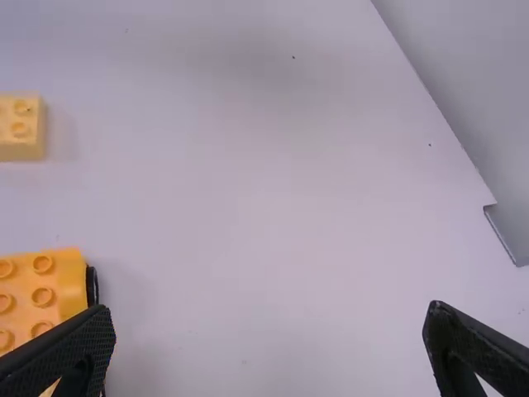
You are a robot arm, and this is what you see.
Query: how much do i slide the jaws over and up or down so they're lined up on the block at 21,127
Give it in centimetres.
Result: left by 14.5, then up by 3.0
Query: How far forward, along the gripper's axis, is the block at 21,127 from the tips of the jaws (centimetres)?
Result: 11.8
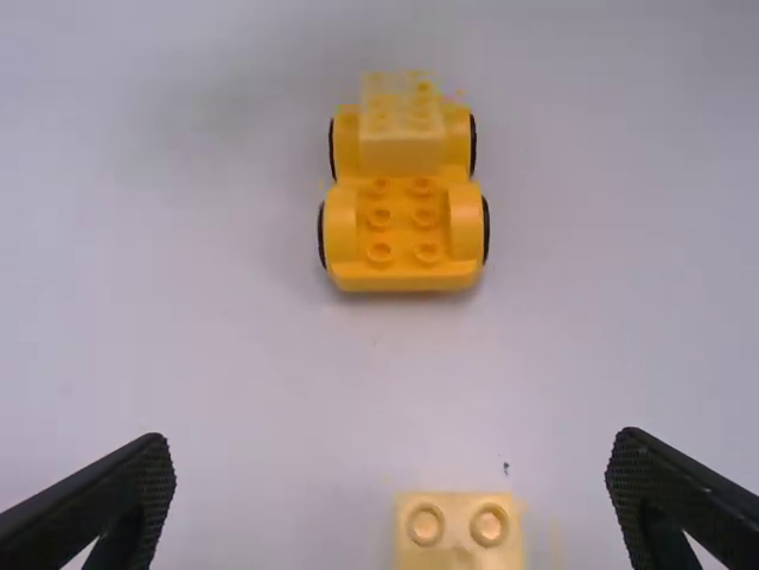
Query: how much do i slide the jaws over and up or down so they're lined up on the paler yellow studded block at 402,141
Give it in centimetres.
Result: right by 0.4, then up by 4.6
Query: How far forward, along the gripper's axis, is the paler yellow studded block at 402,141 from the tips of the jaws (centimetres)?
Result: 10.7
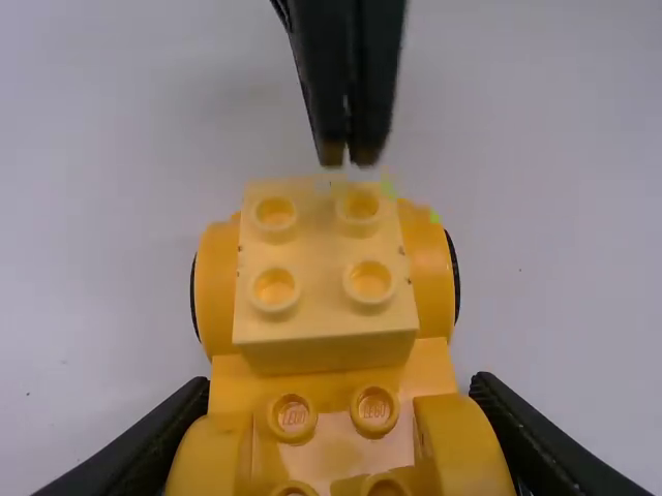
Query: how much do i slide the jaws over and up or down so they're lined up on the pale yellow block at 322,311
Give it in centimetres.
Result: left by 0.4, then up by 3.3
